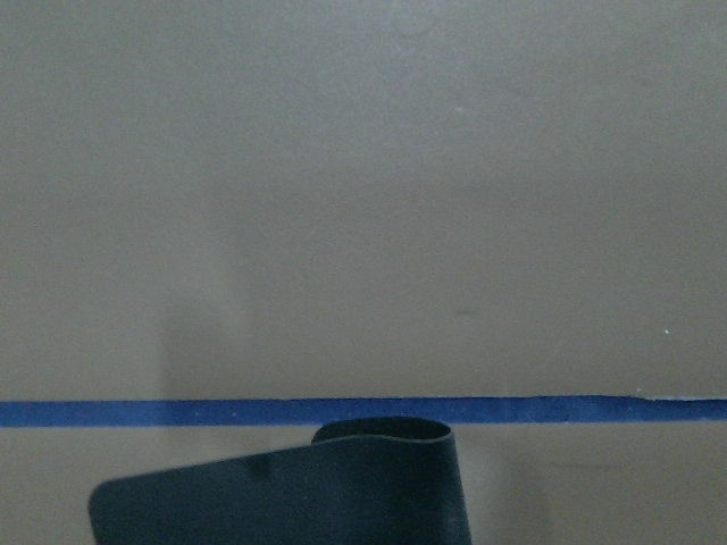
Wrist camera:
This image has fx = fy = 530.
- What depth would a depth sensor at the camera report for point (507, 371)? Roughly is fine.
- 7 in
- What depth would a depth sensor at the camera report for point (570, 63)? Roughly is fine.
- 7 in
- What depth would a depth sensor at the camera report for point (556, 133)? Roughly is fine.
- 7 in
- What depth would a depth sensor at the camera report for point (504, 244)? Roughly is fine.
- 7 in
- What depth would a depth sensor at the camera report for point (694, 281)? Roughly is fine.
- 7 in
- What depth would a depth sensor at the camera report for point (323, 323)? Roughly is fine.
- 8 in
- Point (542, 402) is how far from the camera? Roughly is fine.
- 7 in
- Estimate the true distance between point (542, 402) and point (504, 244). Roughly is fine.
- 2 in
